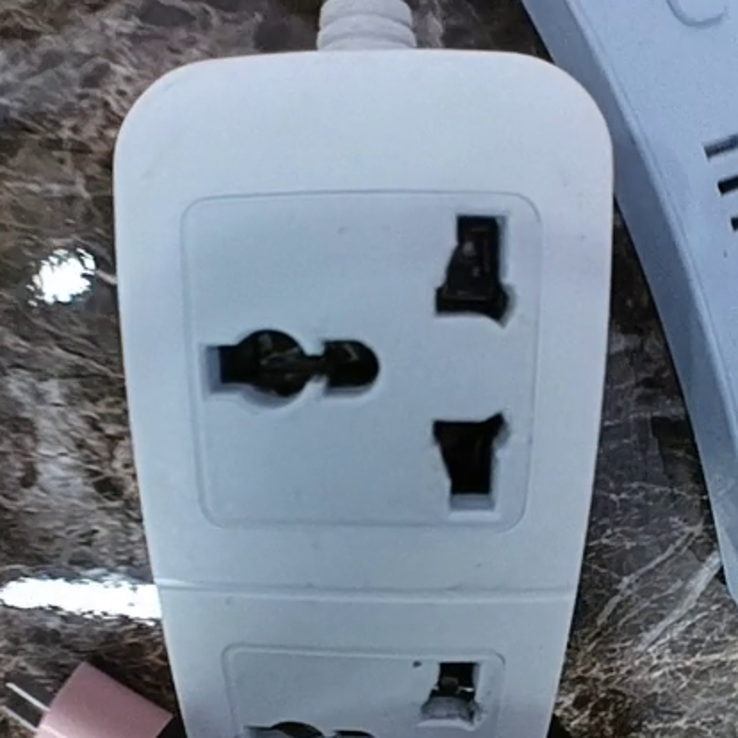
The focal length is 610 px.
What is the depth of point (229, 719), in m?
0.071
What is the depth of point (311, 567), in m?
0.063
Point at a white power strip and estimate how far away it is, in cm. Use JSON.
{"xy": [364, 237], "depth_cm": 5.3}
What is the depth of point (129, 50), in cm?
10.8
